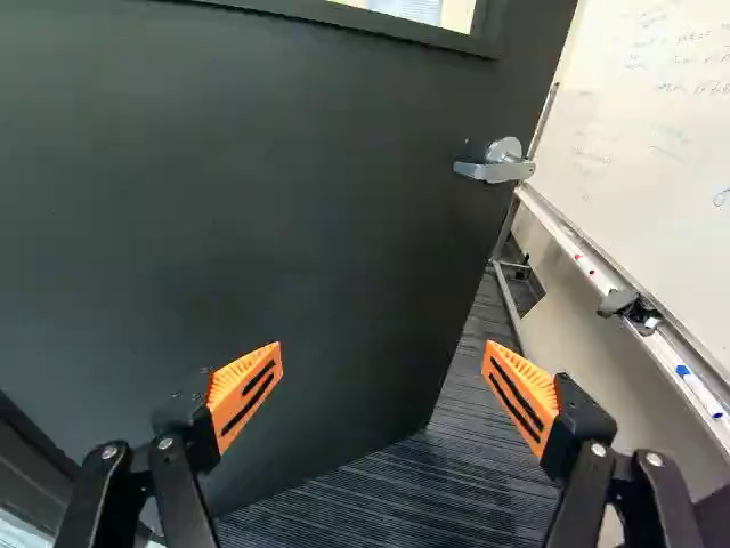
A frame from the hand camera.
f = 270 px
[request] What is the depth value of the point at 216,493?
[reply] I'd estimate 29.8 in.
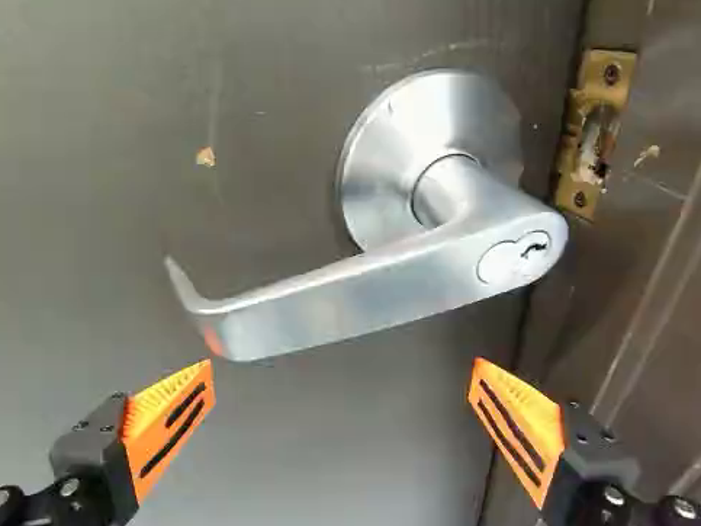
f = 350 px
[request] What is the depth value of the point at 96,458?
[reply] I'd estimate 3.9 in.
